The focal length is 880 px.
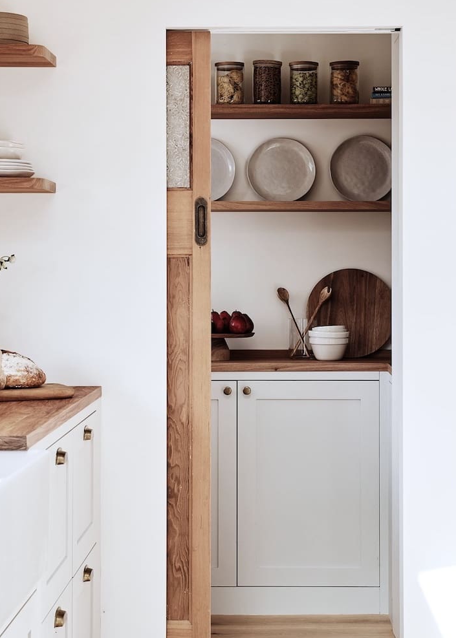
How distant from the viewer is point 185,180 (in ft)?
9.08

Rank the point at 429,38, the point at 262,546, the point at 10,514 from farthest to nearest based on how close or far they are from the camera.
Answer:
the point at 262,546 → the point at 429,38 → the point at 10,514

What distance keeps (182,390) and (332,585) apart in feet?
3.82

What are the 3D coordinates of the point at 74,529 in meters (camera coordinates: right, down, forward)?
(-0.40, 0.55, 2.37)

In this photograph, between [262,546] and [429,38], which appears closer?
[429,38]

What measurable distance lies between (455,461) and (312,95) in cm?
166

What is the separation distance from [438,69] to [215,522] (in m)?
1.89

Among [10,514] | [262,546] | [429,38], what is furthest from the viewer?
[262,546]

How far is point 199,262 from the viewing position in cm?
278

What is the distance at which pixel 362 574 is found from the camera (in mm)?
3441

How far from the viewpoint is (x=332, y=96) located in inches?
144

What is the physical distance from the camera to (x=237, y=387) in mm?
3412

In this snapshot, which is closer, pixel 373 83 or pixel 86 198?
pixel 86 198

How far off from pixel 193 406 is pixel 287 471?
0.78 metres

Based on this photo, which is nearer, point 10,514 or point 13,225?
point 10,514

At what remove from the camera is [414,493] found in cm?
274

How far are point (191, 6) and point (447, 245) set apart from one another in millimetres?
1083

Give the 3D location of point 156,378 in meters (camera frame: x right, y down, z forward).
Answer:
(-0.22, 0.18, 2.76)

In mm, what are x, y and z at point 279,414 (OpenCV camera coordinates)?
(201, 367, 3421)

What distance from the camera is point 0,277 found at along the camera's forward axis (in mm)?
2760

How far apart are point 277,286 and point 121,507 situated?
4.62ft

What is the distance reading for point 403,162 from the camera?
269 cm

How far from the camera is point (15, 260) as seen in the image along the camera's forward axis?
9.05ft
